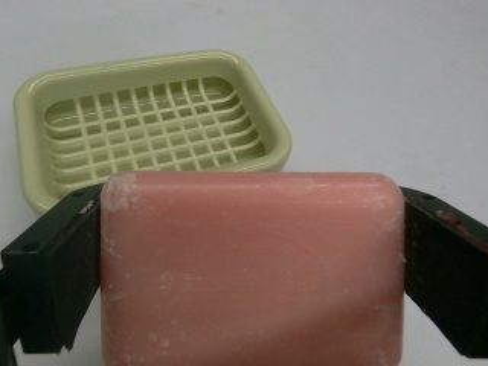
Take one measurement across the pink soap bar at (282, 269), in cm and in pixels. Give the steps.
Real span ~ 7.0 cm
Edge pixels: (102, 269), (401, 269)
Span in the image = 401 - 102 = 299 px
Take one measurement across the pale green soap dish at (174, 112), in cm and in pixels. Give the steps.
Real span ~ 12.1 cm
Edge pixels: (18, 146), (271, 101)
Span in the image = sqrt((271 - 18)**2 + (146 - 101)**2) = 257 px
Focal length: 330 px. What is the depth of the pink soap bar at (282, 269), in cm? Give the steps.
Distance from the camera = focal length * real span / span in the image = 330 * 7.0 / 299 = 7.7 cm
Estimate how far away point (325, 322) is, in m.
0.075
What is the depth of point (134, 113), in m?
0.181
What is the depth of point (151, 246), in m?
0.074
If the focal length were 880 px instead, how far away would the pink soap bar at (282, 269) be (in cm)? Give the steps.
Distance from the camera = focal length * real span / span in the image = 880 * 7.0 / 299 = 20.6 cm
